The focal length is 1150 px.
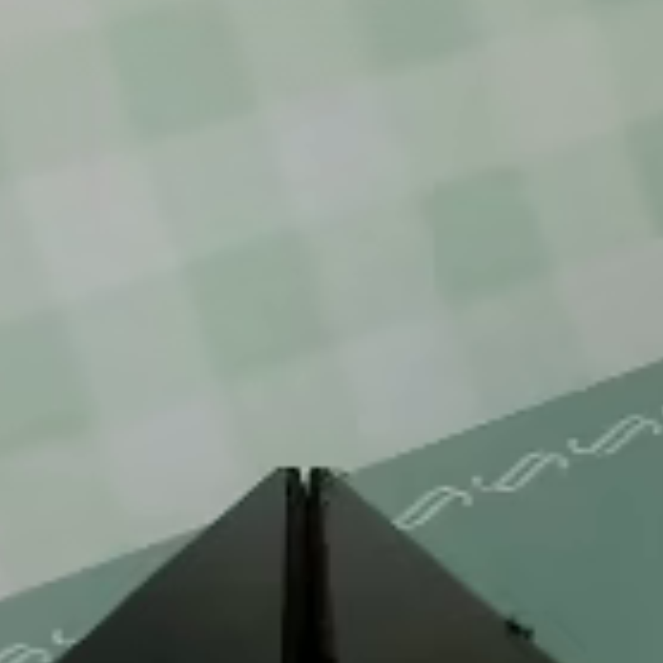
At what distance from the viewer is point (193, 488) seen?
0.35 meters

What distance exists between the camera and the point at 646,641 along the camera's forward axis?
377mm

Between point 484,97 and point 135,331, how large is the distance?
0.14 metres

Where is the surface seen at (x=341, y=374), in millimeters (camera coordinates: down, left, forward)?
(14, -3, 361)

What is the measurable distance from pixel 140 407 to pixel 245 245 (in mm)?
60

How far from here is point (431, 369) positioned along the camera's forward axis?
1.203 ft

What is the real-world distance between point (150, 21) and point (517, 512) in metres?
0.19

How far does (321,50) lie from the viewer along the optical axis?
36.4 cm

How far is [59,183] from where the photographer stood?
13.61 inches

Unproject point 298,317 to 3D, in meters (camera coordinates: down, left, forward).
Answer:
(-0.004, 0.010, 0.359)

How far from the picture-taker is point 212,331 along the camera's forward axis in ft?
1.16

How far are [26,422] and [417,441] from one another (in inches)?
4.76

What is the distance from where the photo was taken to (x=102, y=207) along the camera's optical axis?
0.35 meters

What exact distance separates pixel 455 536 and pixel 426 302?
75mm

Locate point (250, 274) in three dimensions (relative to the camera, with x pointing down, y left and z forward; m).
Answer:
(-0.018, 0.025, 0.356)

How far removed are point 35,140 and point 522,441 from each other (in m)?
0.18

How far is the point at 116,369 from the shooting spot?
34.7 cm

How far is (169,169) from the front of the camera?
1.157 ft
